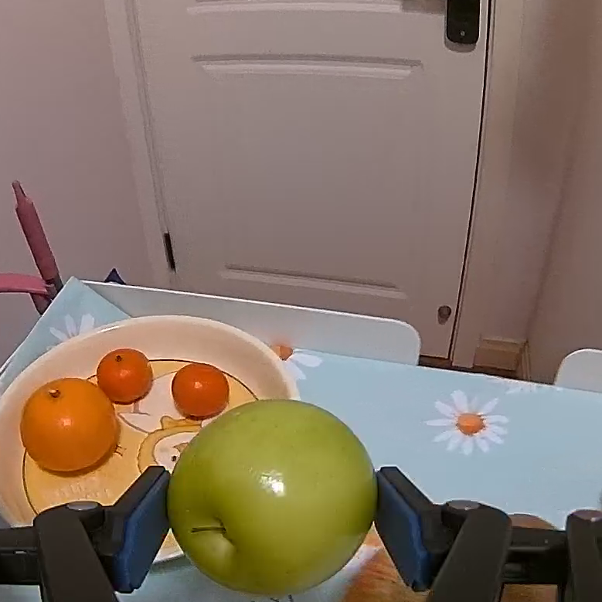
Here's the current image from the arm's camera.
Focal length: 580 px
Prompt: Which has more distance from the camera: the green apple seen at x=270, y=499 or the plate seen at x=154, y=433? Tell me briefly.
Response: It's the plate.

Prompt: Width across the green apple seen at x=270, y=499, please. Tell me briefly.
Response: It measures about 47 millimeters.

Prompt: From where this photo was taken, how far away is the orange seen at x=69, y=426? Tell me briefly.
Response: About 321 millimeters.

